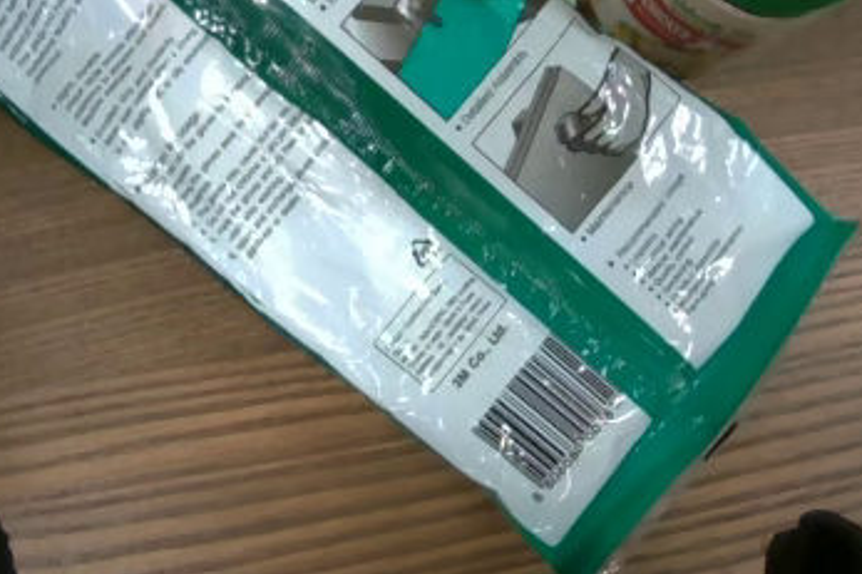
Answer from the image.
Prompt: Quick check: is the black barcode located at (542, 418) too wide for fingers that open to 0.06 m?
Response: no

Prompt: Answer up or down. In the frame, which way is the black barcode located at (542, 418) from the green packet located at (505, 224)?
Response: down

